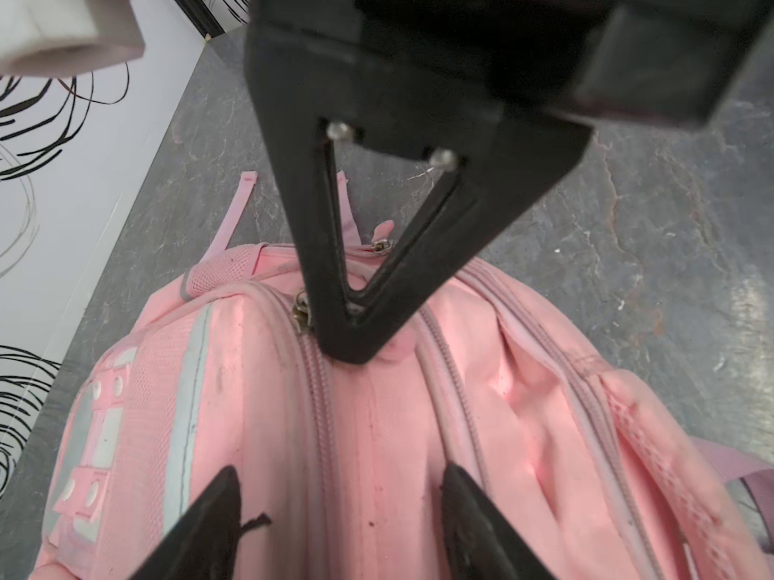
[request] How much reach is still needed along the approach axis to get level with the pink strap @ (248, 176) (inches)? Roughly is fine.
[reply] 16 in
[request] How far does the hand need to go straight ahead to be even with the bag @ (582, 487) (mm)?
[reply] 16 mm
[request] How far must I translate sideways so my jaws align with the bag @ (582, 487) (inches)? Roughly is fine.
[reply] Right 3 in
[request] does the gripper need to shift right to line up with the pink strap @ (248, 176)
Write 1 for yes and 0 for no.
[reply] 0
